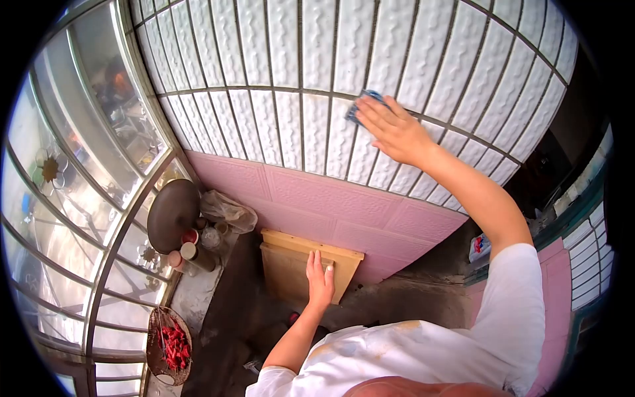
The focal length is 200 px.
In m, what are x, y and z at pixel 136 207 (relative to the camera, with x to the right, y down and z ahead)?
(-0.532, 0.025, 0.449)

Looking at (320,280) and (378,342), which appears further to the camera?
(320,280)

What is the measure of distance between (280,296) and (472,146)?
1.277 meters

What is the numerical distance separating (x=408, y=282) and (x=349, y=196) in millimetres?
1138

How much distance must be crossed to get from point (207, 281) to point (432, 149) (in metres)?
0.875

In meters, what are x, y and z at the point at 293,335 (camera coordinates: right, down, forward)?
(-0.039, 0.313, 0.387)

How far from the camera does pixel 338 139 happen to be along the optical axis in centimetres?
42.4

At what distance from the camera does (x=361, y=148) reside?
42.4 centimetres

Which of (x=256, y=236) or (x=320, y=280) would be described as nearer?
(x=320, y=280)

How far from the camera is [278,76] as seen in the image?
0.328m

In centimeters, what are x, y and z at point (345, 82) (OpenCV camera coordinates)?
(6.2, -20.4, 30.9)

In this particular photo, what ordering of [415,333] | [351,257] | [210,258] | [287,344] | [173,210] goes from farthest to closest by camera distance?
[351,257]
[210,258]
[173,210]
[287,344]
[415,333]

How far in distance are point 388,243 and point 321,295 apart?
42.8 cm

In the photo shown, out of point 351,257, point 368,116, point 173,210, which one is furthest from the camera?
point 351,257

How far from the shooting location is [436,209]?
0.507 metres

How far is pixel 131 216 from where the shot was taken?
1.411 ft

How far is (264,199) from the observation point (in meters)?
0.739

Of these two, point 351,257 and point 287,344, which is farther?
point 351,257

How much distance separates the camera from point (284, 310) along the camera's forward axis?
4.247 ft

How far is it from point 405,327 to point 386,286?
3.813 feet

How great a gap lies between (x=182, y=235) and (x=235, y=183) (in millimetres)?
305

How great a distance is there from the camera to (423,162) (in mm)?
313

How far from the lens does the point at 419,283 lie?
129.2 centimetres
